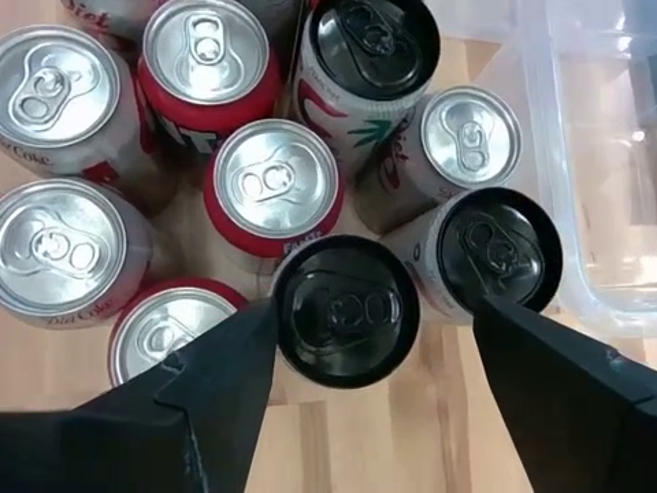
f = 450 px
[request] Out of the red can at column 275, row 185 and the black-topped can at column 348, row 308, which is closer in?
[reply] Looks like the black-topped can.
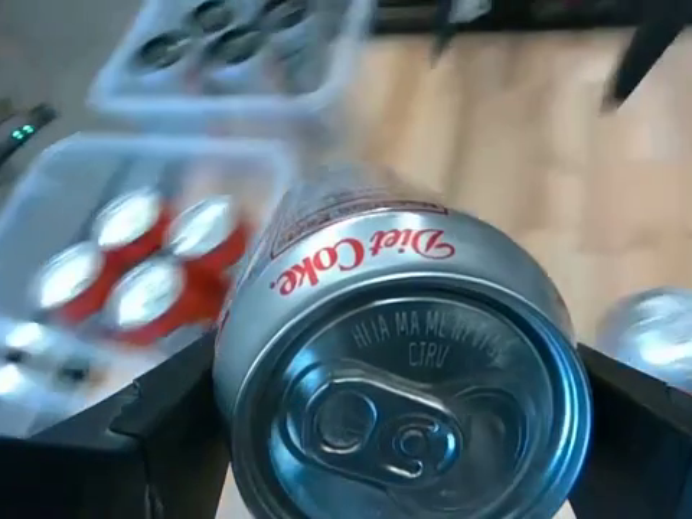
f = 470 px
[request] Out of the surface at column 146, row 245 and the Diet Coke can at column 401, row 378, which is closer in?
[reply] Looks like the Diet Coke can at column 401, row 378.
